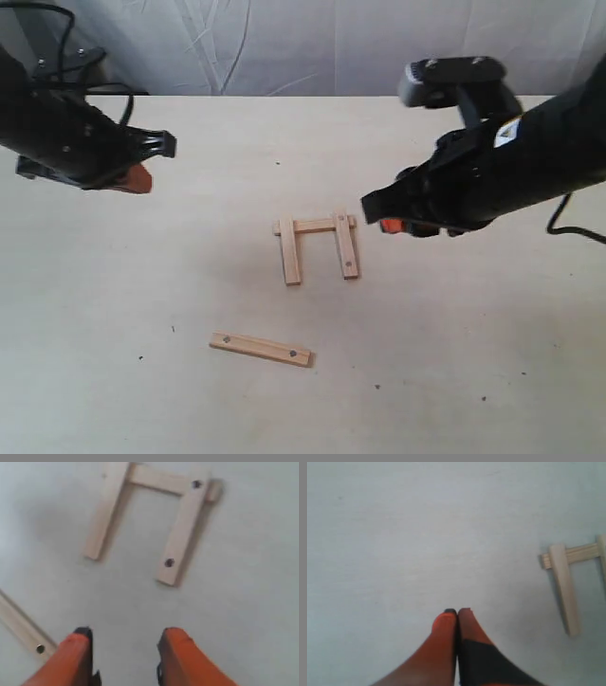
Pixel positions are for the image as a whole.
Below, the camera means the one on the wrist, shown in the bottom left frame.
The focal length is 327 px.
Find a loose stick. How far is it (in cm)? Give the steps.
Position in the image: (12, 618)
Endpoints: (6, 626), (22, 610)
Span in pixels = sqrt((22 - 6)^2 + (626 - 610)^2) = 23 px
True span: about 2.0 cm
Distance = focal length * true span / span in pixels = 327 * 2.0 / 23 = 28.4 cm
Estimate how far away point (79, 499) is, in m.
0.32
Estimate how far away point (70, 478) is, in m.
0.33
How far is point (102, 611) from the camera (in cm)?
29.1
